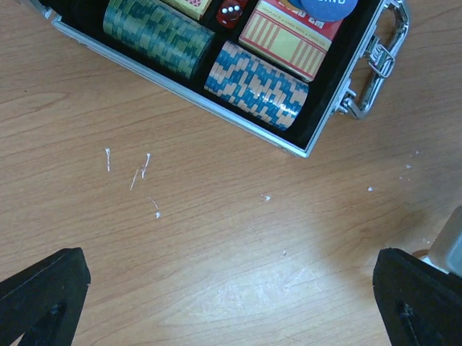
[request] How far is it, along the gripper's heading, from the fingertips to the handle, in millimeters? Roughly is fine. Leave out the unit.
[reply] 193
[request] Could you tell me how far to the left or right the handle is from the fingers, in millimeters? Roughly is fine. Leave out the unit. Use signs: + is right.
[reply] 122
